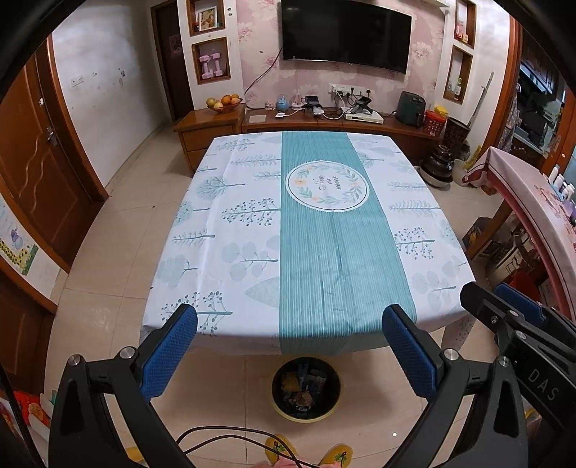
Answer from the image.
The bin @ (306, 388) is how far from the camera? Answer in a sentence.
That's 0.678 m.
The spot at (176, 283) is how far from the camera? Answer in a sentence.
That's 0.362 m.
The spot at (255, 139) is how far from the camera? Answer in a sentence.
That's 0.678 m.
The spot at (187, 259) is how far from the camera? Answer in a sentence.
That's 0.395 m.
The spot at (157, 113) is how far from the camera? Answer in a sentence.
That's 2.389 m.
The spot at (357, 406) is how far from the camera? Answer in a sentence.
That's 0.709 m.
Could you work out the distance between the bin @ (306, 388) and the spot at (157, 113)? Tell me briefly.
Best guess: 3.518 m.
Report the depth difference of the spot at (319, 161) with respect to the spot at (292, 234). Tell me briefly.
0.158 m farther.
